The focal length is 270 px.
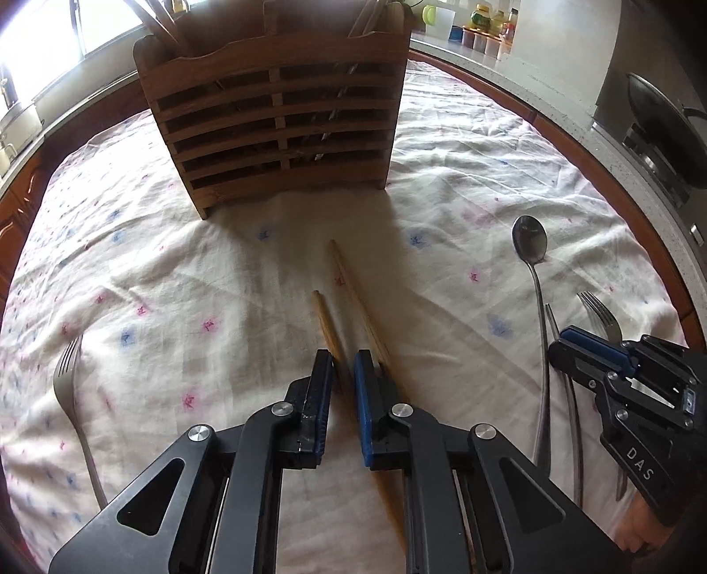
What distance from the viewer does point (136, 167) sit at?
0.220 m

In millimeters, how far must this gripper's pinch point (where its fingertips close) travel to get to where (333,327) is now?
17

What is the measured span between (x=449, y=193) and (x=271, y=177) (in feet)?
0.440

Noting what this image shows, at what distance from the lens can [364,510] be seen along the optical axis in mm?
90

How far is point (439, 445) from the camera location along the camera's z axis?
61mm

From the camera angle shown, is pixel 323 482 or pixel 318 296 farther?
pixel 318 296

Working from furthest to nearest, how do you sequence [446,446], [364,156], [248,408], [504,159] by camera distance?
[504,159] → [364,156] → [248,408] → [446,446]

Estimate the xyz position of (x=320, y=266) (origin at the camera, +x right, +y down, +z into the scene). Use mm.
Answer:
(-11, -13, 154)

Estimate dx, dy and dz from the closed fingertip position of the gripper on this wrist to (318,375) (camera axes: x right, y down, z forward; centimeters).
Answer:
(-0.8, -0.2, -2.9)

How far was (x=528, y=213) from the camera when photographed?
188 millimetres

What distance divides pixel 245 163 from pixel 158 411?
15.2 cm

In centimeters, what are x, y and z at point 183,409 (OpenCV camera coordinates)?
(-7.7, 5.9, 10.9)

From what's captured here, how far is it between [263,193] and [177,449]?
0.165m

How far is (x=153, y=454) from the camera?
9.4 cm

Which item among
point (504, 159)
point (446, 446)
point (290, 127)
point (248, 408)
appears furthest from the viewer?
point (504, 159)

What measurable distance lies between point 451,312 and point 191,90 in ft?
0.612

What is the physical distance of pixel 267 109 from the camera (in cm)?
12.4

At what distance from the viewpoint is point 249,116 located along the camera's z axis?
0.406ft

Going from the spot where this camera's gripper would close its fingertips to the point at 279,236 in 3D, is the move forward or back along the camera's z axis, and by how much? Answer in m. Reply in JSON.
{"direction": "forward", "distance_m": 0.034}

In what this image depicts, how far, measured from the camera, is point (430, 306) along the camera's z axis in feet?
0.470

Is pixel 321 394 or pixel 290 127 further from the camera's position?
pixel 290 127

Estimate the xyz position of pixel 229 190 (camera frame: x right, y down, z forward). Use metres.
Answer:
(-0.075, -0.067, 0.166)

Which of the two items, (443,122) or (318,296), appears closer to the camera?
(318,296)

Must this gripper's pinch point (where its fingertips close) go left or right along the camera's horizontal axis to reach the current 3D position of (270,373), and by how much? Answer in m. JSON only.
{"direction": "left", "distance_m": 0.033}

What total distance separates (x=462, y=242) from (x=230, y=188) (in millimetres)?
160

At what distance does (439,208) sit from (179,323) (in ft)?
0.611

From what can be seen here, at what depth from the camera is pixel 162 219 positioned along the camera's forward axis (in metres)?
0.174
